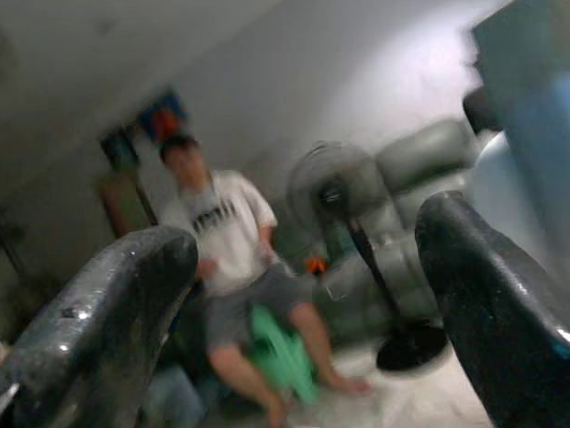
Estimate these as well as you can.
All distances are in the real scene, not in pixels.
- How far do you reckon pixel (457, 319) is from pixel (136, 391)?
- 68 mm
- If I'm looking through this camera, how far away is pixel (177, 265)?
- 91 mm
- how much deeper in the frame is pixel (180, 261) than pixel (499, 311)
- 27 mm
- What depth does the camera see pixel (457, 319) at?
- 81 mm
- How far are pixel (133, 298) and pixel (499, 311) from each other?
- 67 mm
- What distance separates pixel (498, 238) from pixel (180, 261)?
- 72 mm
- Check: pixel (133, 298) nearer than 93 mm to camera? Return a boolean.
- True
